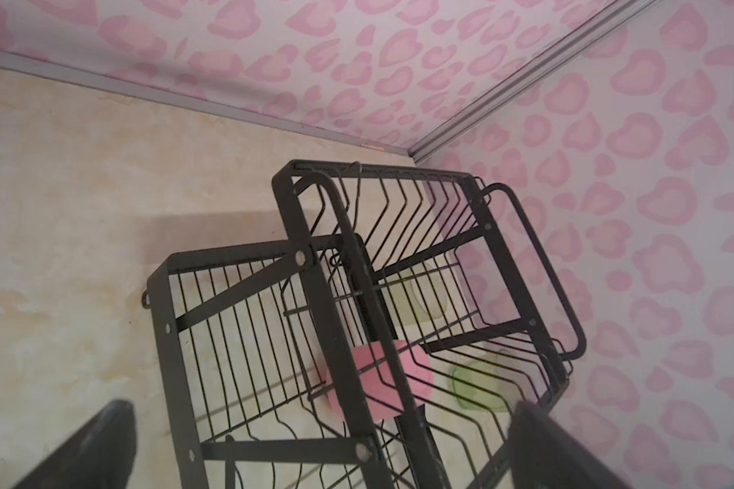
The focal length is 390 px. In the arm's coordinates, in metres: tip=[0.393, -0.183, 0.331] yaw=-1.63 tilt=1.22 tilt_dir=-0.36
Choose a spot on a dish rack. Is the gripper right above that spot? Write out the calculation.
Dish rack: pixel (283, 487)
Where the gripper would land: (44, 488)
Gap right in the image ≈ 0.214 m
Gap up in the image ≈ 0.006 m
Image right, in the arm's axes = (cos(yaw), sin(yaw)) = (cos(-1.63), sin(-1.63)) = (-0.059, -0.998)
Image up, in the arm's axes = (-sin(yaw), cos(yaw)) = (0.998, -0.059)
Move = gap right * image right + gap up * image up = 0.214 * (-0.059, -0.998) + 0.006 * (0.998, -0.059) = (-0.007, -0.214) m
Goal = tip + move = (0.393, -0.183) + (-0.007, -0.214) = (0.386, -0.397) m
Length of the move = sqrt((-0.007)^2 + (-0.214)^2) = 0.214 m
Lined up (within 0.02 m)? 0.214 >= 0.02, so no
